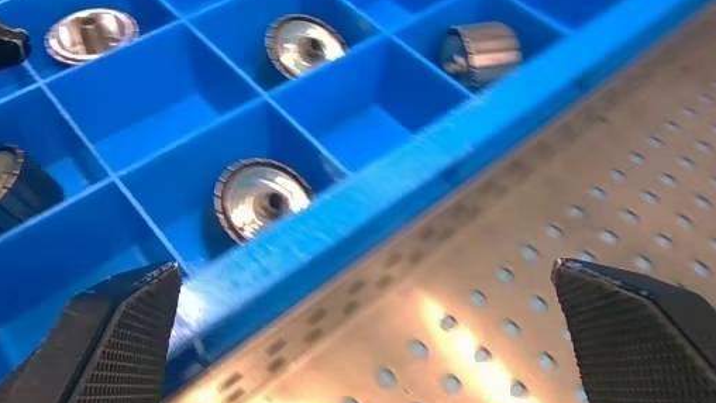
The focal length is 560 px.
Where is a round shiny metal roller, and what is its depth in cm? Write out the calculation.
Position in the image: (260, 190)
Opposite edges: (218, 215), (294, 172)
Size in pixels = sqrt((294 - 218)^2 + (215 - 172)^2) = 87 px
Physical size ≈ 3.1 cm
Distance from the camera = focal length * physical size / size in pixels = 560 * 3.1 / 87 = 20.0 cm
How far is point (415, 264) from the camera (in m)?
0.209
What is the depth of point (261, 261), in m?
0.141
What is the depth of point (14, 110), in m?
0.197
